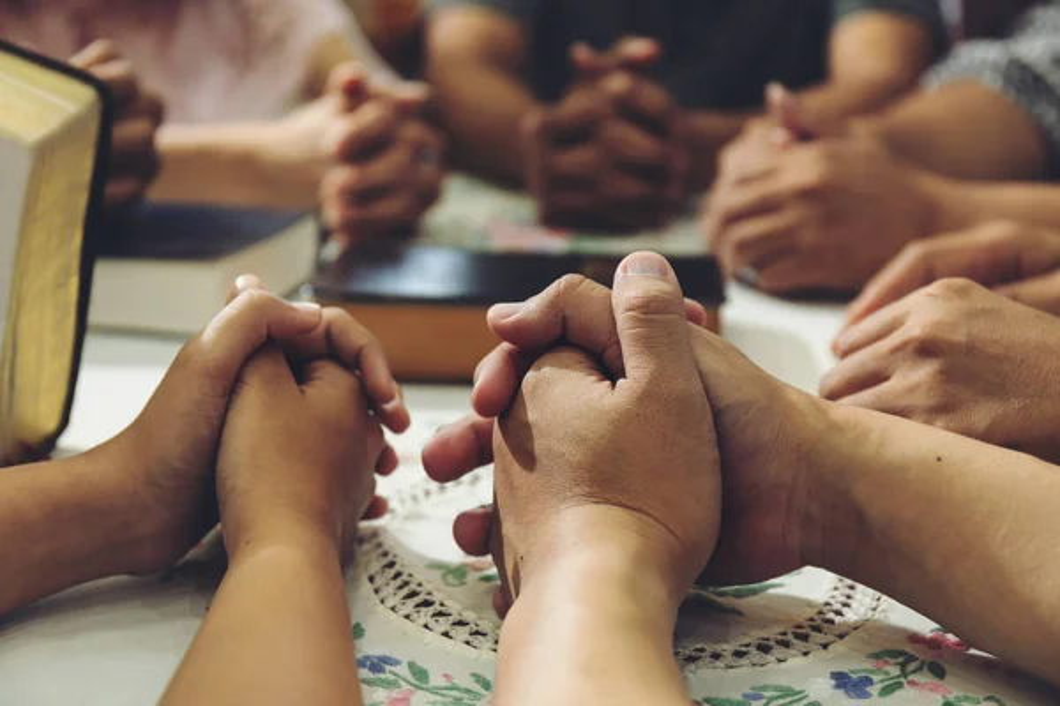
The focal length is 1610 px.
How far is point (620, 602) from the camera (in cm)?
58.7
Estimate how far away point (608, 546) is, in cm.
60.6
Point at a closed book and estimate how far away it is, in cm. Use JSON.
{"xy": [461, 295], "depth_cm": 79.0}
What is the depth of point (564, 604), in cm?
58.8
